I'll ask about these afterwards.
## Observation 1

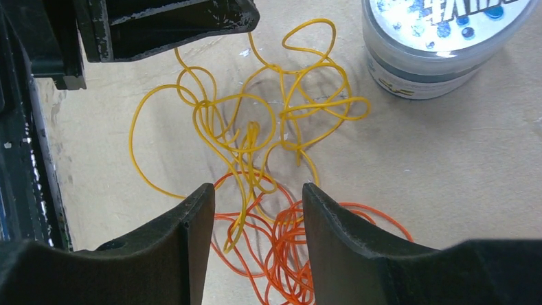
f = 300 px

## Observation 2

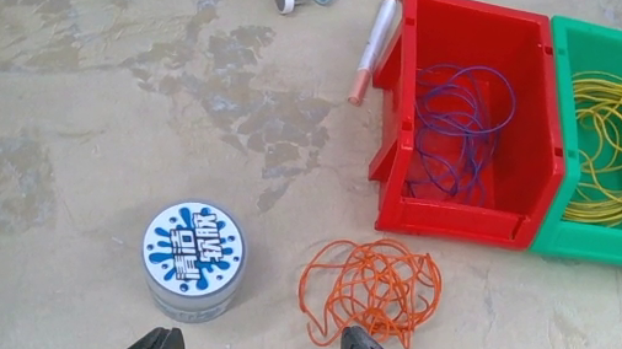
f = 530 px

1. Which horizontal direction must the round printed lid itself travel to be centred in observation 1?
left
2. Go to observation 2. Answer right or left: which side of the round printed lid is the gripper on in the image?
right
